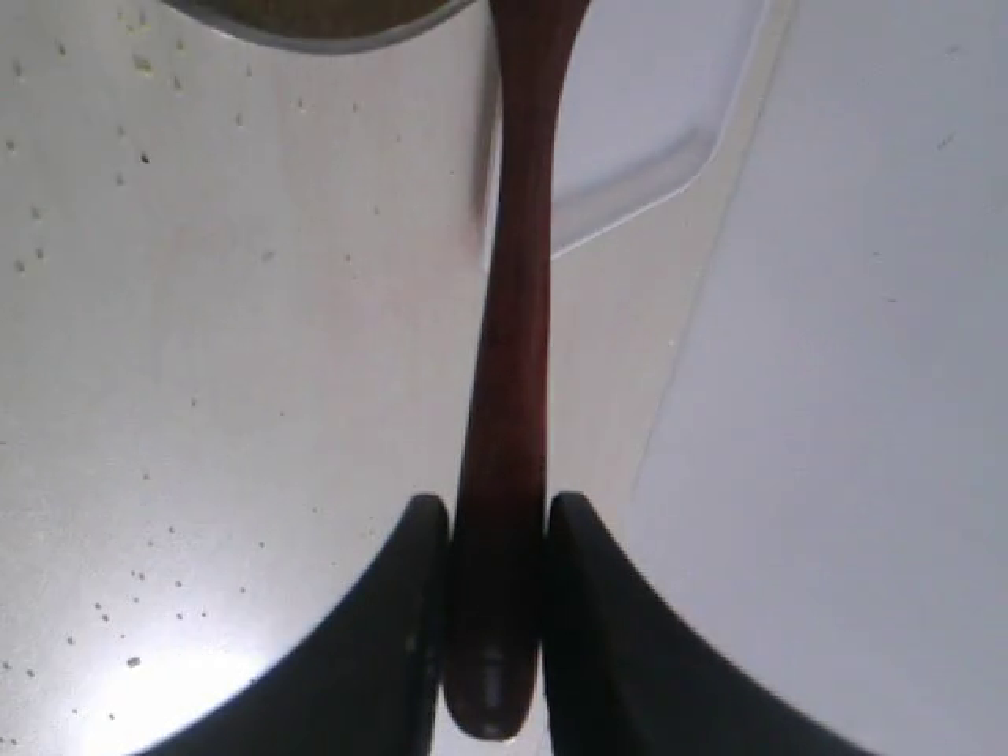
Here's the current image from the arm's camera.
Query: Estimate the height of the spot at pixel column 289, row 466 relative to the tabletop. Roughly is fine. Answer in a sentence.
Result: Measured up from the tabletop, the spot at pixel column 289, row 466 is at 0 centimetres.
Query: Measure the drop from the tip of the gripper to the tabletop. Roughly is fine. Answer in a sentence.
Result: The fingertips are 15 centimetres off the tabletop.
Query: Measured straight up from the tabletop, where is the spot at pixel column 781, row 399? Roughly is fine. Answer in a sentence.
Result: Measured up from the tabletop, the spot at pixel column 781, row 399 is at 9 centimetres.
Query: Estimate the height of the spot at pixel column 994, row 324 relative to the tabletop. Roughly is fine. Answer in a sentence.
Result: The spot at pixel column 994, row 324 is 18 centimetres above the tabletop.
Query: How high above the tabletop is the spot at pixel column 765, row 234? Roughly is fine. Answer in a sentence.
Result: Relative to the tabletop, the height of the spot at pixel column 765, row 234 is 3 centimetres.
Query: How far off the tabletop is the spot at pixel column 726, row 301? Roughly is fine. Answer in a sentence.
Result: The spot at pixel column 726, row 301 is 2 centimetres above the tabletop.
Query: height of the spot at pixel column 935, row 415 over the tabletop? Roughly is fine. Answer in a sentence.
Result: The spot at pixel column 935, row 415 is 18 centimetres above the tabletop.
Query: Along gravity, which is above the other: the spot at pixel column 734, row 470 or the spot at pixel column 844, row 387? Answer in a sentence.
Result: Of the spot at pixel column 734, row 470 and the spot at pixel column 844, row 387, the spot at pixel column 844, row 387 is higher.
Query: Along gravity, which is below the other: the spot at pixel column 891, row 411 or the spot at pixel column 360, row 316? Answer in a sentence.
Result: The one that's lower is the spot at pixel column 360, row 316.
